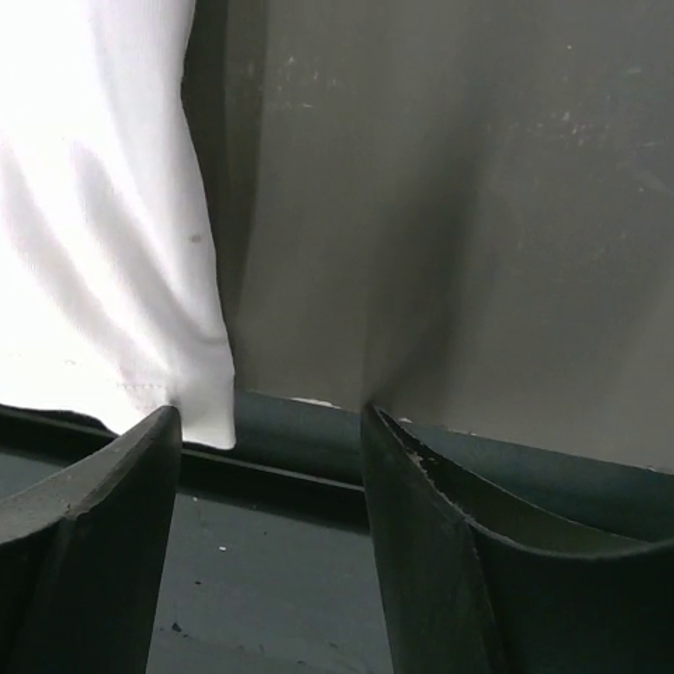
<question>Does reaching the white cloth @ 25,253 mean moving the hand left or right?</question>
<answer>left</answer>
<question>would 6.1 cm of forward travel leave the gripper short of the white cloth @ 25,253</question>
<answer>no</answer>
